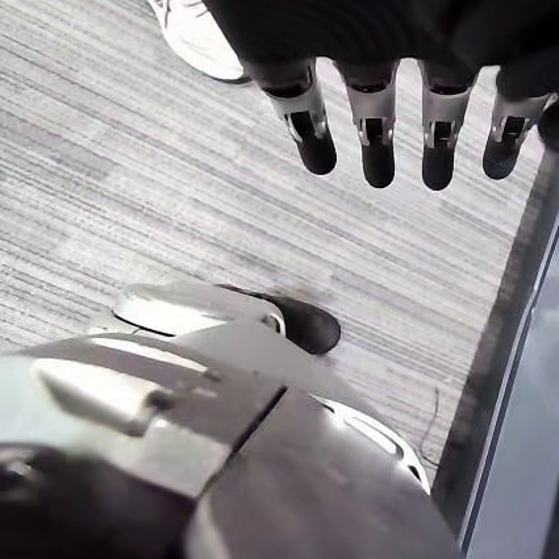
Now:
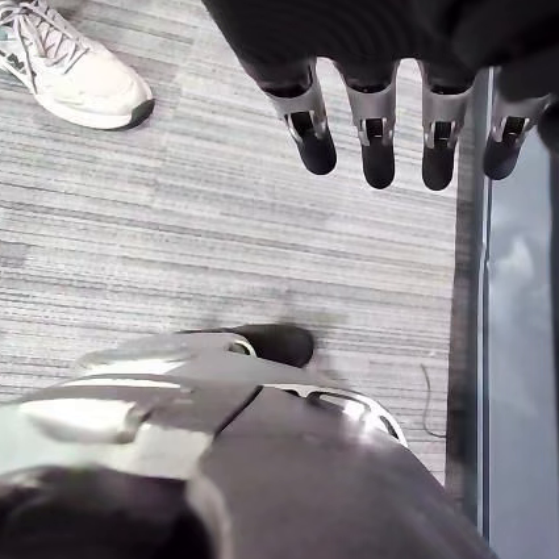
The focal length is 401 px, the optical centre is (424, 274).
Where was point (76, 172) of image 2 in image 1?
[177, 110]
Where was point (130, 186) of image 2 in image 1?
[221, 136]
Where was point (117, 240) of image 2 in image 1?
[194, 182]
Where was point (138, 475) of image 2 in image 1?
moved
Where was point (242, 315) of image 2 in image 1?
[284, 287]
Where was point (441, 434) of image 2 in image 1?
[434, 461]
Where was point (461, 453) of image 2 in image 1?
[449, 484]
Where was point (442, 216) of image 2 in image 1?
[496, 250]
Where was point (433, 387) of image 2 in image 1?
[440, 413]
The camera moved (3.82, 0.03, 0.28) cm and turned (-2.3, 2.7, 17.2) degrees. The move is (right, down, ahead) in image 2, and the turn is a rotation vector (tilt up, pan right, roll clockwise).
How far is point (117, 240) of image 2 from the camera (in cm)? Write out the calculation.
Match in image 1: (194, 182)
Lens distortion: small
With the camera's turn undone = (194, 182) rotated by (2.3, -2.7, -17.2) degrees = (147, 240)
Disparity in x = 147 − 117 = 30 px
Pixels from centre = 147 − 424 = -277 px
Depth = (focal length × move right − pixels from centre × move ahead) ÷ disparity = (401 × 3.82 − (-277) × 0.28) ÷ 30 = (1531.82 − (-77.56)) ÷ 30 = 1609.38 ÷ 30 = 53.6 cm
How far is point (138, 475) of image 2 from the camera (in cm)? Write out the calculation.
Match in image 1: it moved, so can't triangulate
Depth ≈ 10.5 cm
